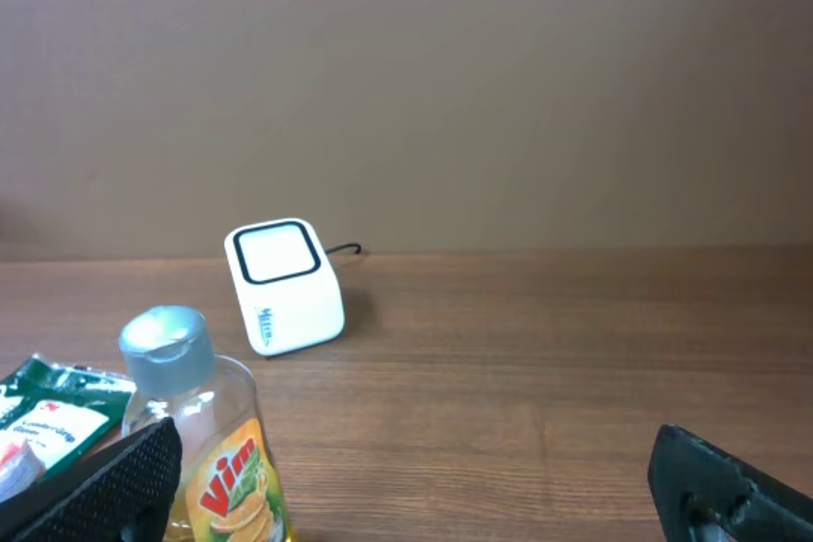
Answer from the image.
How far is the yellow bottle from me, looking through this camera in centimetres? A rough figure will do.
19
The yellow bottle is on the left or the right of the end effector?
left
